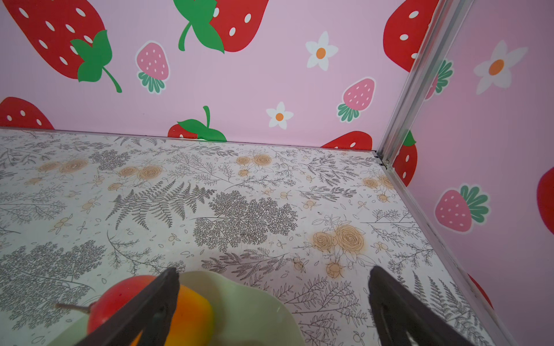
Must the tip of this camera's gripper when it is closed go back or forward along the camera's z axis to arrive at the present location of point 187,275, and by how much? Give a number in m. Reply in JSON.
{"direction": "forward", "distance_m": 0.079}

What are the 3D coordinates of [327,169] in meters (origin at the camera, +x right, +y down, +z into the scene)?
(0.112, 0.001, 0.407)

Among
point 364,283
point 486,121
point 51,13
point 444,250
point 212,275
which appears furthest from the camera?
point 51,13

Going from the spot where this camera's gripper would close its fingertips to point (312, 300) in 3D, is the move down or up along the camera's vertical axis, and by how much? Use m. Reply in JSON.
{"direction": "down", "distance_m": 0.090}

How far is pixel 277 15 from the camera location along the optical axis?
0.354 m

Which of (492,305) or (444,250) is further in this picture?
(444,250)

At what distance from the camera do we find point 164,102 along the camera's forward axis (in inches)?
17.67

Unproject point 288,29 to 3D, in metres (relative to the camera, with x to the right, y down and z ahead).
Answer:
(0.029, -0.245, 0.365)

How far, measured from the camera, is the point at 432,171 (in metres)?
0.365

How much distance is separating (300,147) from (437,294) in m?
0.332

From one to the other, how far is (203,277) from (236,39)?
0.384 meters

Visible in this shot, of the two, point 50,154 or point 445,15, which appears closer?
point 445,15

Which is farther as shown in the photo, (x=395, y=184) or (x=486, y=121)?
(x=395, y=184)

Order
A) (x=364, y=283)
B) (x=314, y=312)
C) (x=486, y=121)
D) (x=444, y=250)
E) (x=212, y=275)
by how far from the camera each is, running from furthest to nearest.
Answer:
(x=444, y=250), (x=486, y=121), (x=364, y=283), (x=314, y=312), (x=212, y=275)

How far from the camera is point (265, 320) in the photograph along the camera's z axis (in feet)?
0.521

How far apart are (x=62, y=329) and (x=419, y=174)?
56.1 centimetres

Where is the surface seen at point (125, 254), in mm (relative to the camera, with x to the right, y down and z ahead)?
(-189, 103, 248)

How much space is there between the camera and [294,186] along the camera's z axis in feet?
1.184

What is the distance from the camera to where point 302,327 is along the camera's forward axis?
0.200 metres

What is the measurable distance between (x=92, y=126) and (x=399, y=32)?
2.345 feet

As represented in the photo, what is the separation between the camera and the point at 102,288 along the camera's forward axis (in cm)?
21.8

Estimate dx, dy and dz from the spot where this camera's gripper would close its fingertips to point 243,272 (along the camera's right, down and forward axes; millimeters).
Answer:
(-37, 69, 145)

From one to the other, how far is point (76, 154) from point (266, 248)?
435mm

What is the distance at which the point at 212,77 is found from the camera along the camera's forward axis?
41.6 cm

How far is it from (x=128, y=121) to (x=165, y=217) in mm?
321

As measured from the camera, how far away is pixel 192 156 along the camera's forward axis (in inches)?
16.27

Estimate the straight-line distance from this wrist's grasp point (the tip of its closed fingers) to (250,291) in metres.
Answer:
0.087
